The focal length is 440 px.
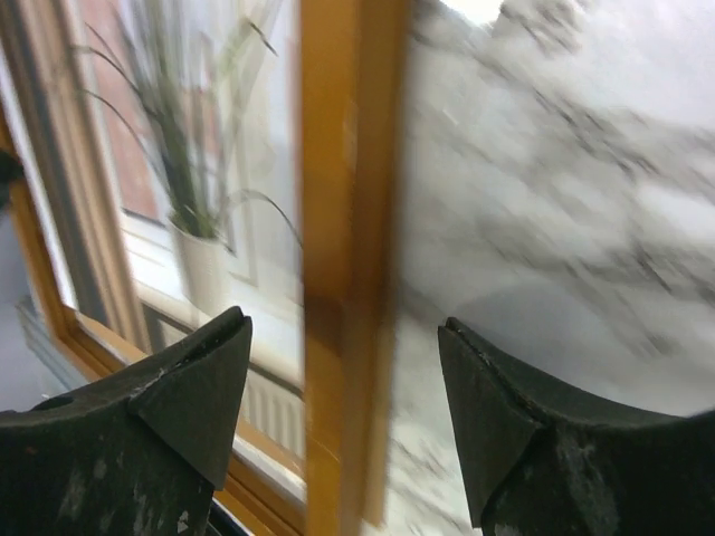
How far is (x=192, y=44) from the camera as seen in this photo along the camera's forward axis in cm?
17.1

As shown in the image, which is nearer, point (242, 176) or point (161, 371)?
point (161, 371)

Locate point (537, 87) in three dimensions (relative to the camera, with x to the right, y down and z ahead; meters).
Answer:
(0.044, -0.046, 0.109)

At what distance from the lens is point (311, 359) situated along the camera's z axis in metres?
0.16

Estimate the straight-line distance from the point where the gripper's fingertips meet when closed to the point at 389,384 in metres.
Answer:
0.04

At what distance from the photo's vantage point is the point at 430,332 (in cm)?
15.6

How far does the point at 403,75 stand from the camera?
128mm

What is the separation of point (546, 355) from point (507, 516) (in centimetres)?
6.2

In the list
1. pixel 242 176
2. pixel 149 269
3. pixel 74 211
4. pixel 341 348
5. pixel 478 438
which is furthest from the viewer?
pixel 74 211

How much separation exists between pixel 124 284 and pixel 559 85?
0.909ft

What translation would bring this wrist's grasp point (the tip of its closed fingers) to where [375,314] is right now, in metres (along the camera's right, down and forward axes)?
(0.011, -0.004, 0.012)

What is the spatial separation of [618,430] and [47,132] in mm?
340

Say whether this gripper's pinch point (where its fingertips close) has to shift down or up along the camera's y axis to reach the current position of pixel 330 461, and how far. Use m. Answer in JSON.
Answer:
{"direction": "down", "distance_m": 0.058}

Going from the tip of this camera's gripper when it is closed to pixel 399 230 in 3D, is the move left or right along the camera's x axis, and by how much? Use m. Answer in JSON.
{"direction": "right", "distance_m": 0.019}

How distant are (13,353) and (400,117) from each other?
0.60m

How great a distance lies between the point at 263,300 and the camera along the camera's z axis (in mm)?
204

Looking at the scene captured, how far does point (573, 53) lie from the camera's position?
102 mm

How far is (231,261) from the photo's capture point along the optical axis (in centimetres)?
20.7

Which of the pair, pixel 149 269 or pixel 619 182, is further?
pixel 149 269

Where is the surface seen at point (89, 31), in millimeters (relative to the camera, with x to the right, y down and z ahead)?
(-131, -115, 208)

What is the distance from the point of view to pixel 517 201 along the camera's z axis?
12.2 cm

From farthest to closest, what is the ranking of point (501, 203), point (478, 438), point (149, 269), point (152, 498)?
point (149, 269)
point (501, 203)
point (478, 438)
point (152, 498)

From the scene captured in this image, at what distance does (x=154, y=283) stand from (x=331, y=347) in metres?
0.16

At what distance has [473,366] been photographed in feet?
0.35

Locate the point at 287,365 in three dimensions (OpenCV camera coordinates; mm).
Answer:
(-35, 46, 211)

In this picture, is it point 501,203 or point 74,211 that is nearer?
point 501,203

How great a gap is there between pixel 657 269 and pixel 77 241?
0.34 meters
